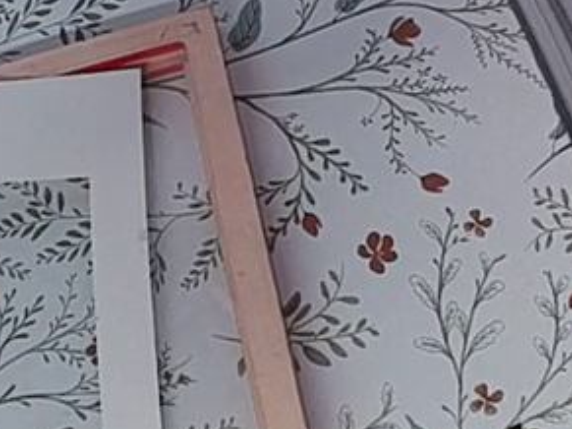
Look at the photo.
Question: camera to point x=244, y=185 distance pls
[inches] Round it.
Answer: Point x=244, y=185 sits about 11 inches away.

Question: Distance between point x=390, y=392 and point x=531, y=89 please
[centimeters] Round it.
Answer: I get 15 centimeters.

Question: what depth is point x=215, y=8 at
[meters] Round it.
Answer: Its depth is about 0.32 meters.

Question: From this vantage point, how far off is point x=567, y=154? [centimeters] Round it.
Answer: Approximately 29 centimeters.

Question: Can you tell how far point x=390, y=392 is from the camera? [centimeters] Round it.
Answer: Roughly 27 centimeters.

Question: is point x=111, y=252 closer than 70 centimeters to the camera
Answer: yes

